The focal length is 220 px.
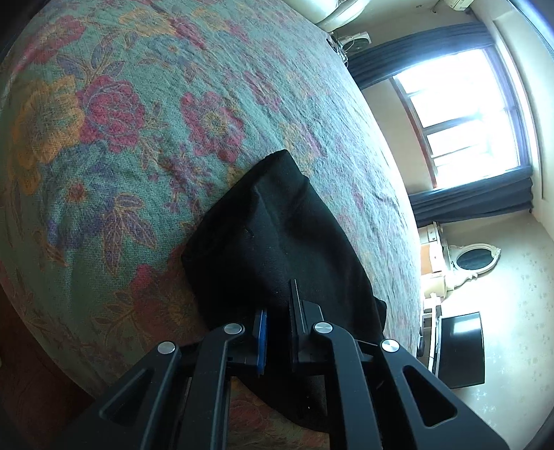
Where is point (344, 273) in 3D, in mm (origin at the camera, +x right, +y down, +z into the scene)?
(72, 51, 218)

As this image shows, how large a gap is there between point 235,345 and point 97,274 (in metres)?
0.077

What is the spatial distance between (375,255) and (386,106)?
2.763 metres

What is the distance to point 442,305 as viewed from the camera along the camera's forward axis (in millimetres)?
1911

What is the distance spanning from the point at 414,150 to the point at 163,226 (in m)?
3.207

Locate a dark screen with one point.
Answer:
[460, 348]

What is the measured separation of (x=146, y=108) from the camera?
11.5 cm

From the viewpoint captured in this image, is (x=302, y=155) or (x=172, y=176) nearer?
(x=172, y=176)

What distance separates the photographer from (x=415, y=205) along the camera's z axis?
8.783 ft

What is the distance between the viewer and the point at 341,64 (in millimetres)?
997

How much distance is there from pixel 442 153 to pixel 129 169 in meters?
3.436

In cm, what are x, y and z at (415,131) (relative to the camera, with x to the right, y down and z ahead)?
(186.1, -127.4, 229.0)

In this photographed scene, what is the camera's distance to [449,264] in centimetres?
217.4

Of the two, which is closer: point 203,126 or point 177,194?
point 177,194

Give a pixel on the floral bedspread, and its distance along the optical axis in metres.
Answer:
(134,100), 0.108 metres

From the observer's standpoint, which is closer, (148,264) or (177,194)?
(148,264)

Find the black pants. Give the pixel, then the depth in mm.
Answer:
(276, 235), 152 mm

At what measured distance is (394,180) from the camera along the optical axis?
3.328 feet

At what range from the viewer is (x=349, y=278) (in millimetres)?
223

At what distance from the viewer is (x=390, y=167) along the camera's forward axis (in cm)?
103.8

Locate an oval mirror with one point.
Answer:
[468, 260]
